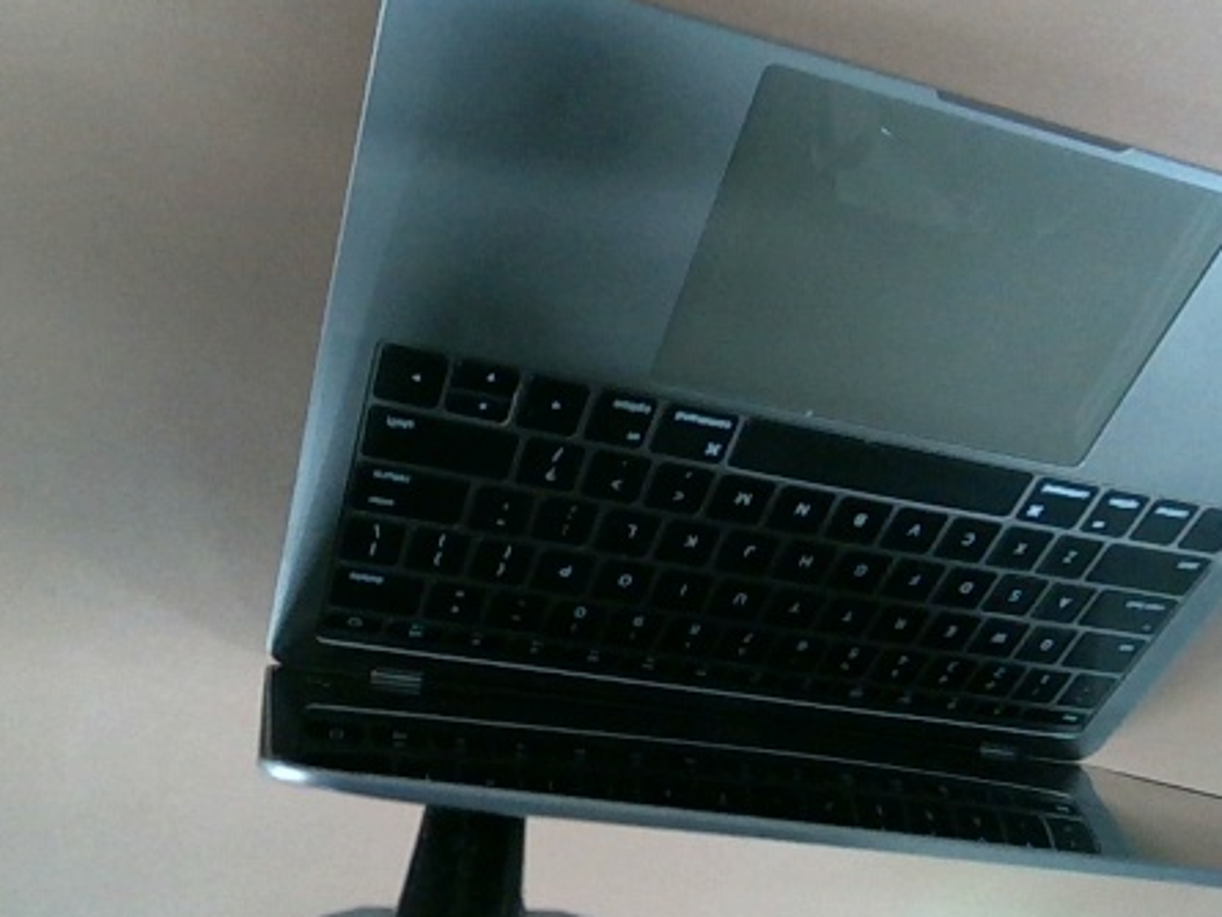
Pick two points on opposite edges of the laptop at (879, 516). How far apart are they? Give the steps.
Physical size: about 20.1 cm
Opposite edges: (826, 839), (950, 94)
Apparent size = sqrt((950 - 826)^2 + (839 - 94)^2) = 755 px
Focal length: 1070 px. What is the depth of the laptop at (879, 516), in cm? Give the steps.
Depth = focal length * physical size / apparent size = 1070 * 20.1 / 755 = 28.5 cm
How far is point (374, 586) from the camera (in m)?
0.311
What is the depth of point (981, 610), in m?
0.341
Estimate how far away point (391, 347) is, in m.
0.267
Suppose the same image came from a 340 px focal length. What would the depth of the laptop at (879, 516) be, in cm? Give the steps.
Depth = focal length * physical size / apparent size = 340 * 20.1 / 755 = 9.1 cm
